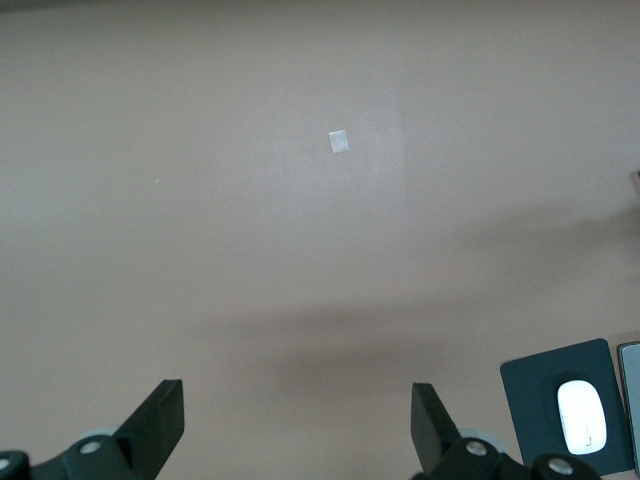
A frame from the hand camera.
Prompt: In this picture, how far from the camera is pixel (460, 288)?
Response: 57.2cm

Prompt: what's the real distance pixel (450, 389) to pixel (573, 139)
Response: 40.7cm

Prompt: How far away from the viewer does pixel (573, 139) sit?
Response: 55.2cm

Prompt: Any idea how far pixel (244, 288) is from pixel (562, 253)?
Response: 47.2cm

